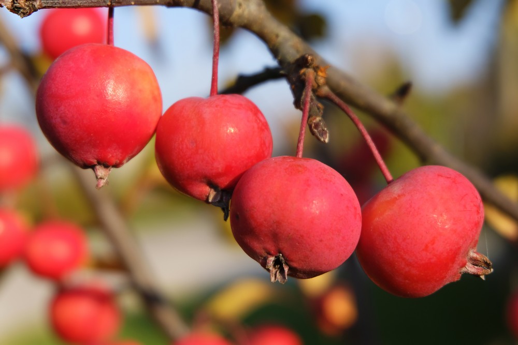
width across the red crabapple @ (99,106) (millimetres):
27
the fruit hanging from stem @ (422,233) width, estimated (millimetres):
27
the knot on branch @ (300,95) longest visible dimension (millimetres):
17
